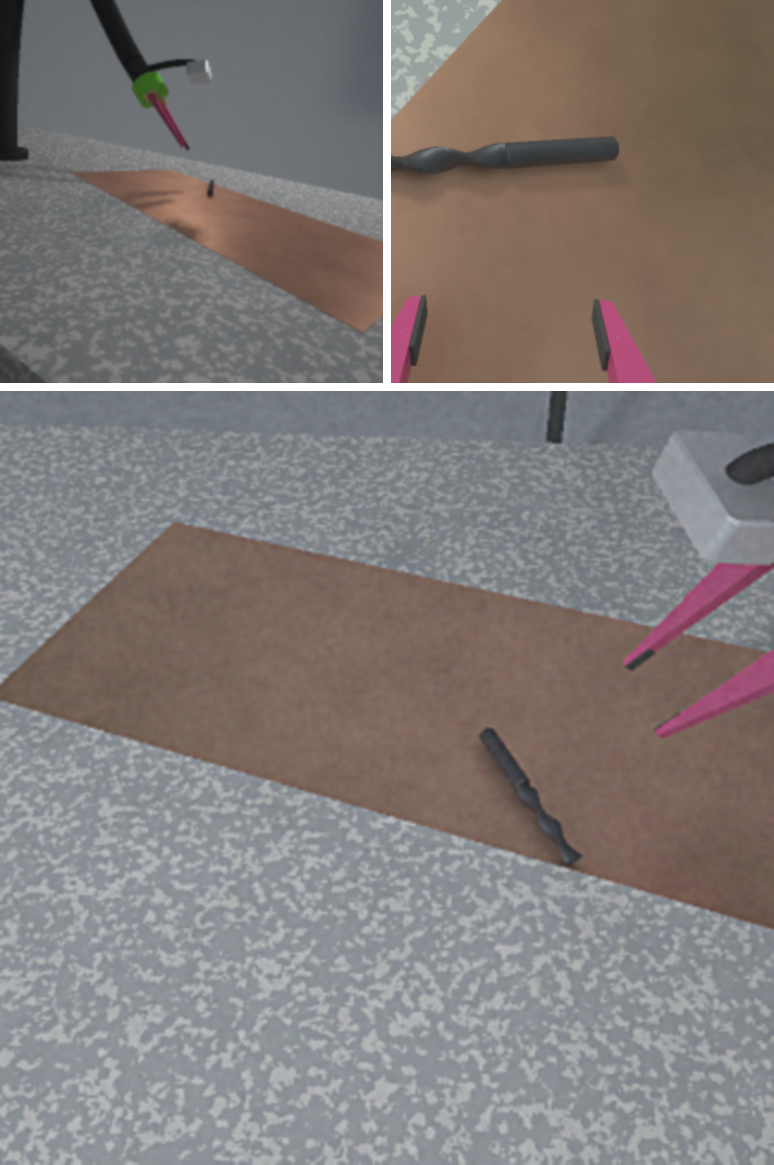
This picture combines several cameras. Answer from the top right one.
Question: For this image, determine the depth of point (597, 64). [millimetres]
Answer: 234 millimetres

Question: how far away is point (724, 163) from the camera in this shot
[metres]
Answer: 0.248 metres

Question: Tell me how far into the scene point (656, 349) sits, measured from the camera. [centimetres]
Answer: 21.6 centimetres

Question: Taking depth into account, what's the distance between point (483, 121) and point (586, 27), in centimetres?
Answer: 7.3 centimetres

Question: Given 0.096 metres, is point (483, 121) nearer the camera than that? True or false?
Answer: false

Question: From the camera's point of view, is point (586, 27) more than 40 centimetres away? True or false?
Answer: false

